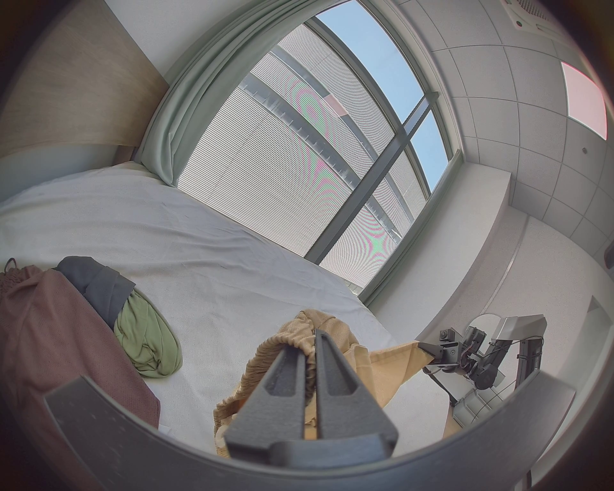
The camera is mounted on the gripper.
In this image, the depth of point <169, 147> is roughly 25.5 in.
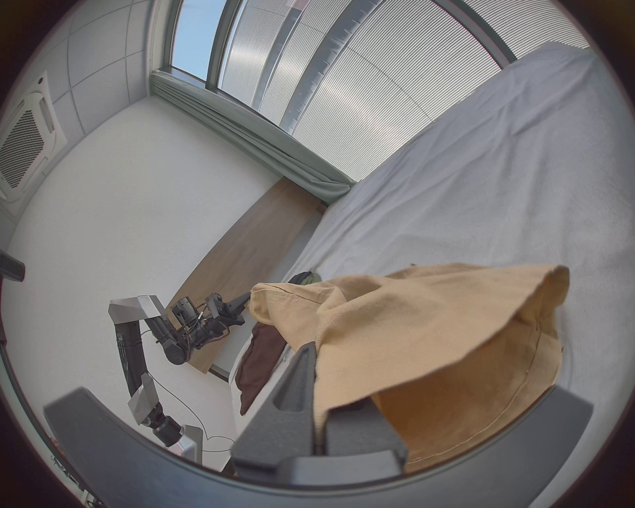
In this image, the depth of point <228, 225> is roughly 42.9 in.
